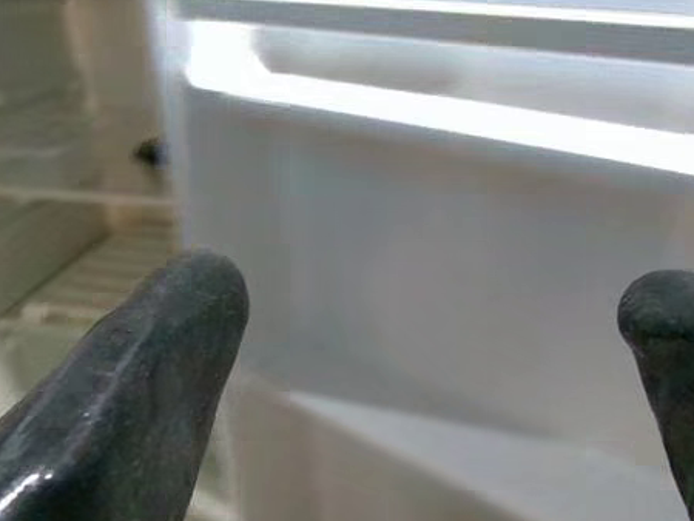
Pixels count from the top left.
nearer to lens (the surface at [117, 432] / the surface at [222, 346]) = The surface at [117, 432]
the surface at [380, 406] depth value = 420 millimeters
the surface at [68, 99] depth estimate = 893 millimeters
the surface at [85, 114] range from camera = 926 millimeters
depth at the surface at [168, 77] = 360 millimeters
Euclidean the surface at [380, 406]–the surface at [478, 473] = 83 millimeters
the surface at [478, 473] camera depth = 368 millimeters
